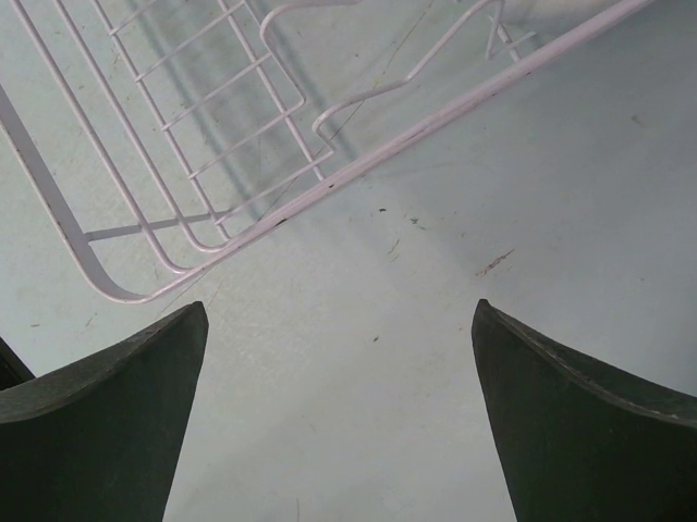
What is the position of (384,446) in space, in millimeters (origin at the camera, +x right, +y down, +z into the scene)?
(21, 109, 276)

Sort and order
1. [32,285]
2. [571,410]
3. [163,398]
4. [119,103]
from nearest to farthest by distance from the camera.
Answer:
[571,410] < [163,398] < [119,103] < [32,285]

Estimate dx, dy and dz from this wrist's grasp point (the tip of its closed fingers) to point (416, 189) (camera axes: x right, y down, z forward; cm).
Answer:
(4.1, -5.6, 10.9)

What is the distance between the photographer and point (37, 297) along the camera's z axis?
0.30 meters

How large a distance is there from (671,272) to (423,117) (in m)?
0.15

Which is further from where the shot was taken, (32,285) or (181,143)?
(32,285)

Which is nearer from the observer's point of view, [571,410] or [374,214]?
[571,410]

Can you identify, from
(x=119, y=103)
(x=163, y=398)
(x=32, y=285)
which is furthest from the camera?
(x=32, y=285)

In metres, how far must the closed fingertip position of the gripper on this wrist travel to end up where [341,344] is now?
0.13

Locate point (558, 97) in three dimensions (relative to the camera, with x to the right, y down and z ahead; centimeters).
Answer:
(10.9, -8.5, 24.3)

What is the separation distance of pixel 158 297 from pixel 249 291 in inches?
2.24

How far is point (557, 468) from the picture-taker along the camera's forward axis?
0.09m

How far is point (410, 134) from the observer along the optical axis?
0.26 meters

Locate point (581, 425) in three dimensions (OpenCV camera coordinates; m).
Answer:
(0.041, 0.029, 0.082)

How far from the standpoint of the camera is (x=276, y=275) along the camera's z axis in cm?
27.4

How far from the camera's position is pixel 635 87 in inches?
9.37

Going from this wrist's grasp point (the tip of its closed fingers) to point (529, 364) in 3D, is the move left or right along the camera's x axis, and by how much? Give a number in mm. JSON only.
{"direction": "right", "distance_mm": 44}

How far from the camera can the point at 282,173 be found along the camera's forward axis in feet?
0.88

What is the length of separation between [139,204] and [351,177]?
0.427 ft

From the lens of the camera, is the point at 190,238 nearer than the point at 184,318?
No

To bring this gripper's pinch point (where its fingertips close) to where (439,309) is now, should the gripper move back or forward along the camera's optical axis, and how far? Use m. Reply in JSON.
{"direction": "forward", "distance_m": 0.114}

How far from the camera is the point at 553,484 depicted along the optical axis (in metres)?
0.09

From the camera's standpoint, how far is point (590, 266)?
0.820ft

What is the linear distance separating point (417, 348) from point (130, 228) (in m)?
0.19

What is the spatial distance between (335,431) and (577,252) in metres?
0.17

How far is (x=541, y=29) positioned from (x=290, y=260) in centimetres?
18.1

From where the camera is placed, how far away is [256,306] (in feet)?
0.91
